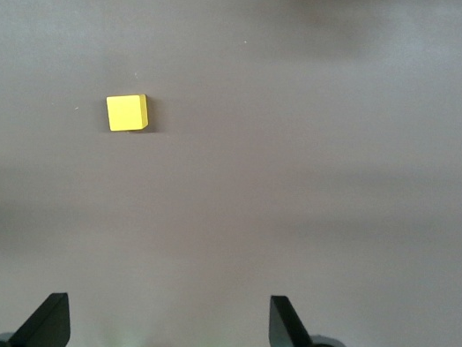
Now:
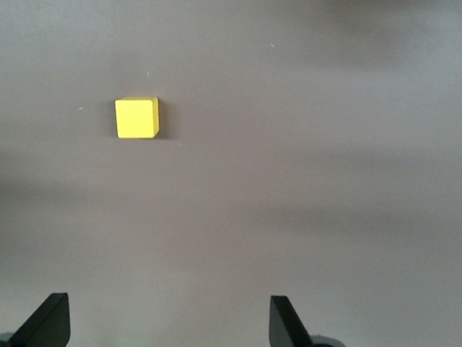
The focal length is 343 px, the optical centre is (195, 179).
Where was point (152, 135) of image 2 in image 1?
[141, 127]
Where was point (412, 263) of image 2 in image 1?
[392, 239]
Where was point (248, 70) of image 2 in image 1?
[225, 65]
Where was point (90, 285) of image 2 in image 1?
[91, 276]
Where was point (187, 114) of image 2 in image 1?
[173, 108]
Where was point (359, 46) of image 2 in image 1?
[323, 38]
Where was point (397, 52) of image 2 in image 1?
[358, 42]
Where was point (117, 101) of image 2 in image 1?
[108, 98]
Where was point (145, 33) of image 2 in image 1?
[131, 37]
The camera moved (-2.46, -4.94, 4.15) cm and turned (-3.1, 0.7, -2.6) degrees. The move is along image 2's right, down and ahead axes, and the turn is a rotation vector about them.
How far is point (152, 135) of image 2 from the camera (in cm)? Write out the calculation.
Match in image 1: (141, 127)
Lens distortion: small
Without the rotation = (141, 127) rotated by (3.1, -0.7, 2.6) degrees = (139, 105)
Disparity in y = 105 − 135 = -30 px
Pixels from centre = 105 − 179 = -74 px
Depth = (focal length × move down − pixels from centre × move ahead) / disparity = (343 × (-4.94) − (-74) × 4.15) / (-30) = (-1694.42 − (-307.1)) / (-30) = -1387.32 / (-30) = 46.2 cm
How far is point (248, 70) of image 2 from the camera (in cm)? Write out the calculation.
Match in image 1: (225, 65)
Lens distortion: small
Without the rotation = (225, 65) rotated by (3.1, -0.7, 2.6) degrees = (227, 46)
Disparity in y = 46 − 70 = -24 px
Pixels from centre = 46 − 179 = -133 px
Depth = (focal length × move down − pixels from centre × move ahead) / disparity = (343 × (-4.94) − (-133) × 4.15) / (-24) = (-1694.42 − (-551.95)) / (-24) = -1142.47 / (-24) = 47.6 cm
